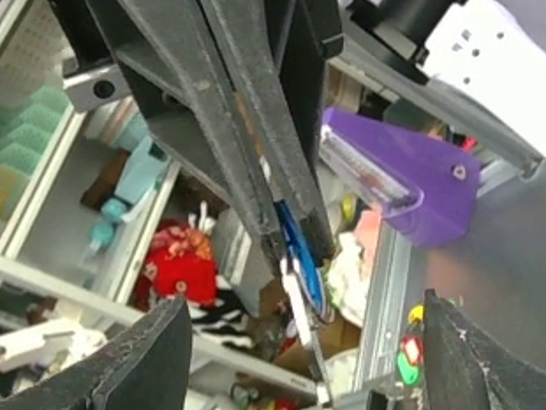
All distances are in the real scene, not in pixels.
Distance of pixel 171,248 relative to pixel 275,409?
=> Roughly 0.61 m.
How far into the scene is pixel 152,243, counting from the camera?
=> I'd say 2.10 m.
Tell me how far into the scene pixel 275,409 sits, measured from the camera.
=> Depth: 2.17 m.
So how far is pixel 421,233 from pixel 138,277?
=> About 1.38 m.
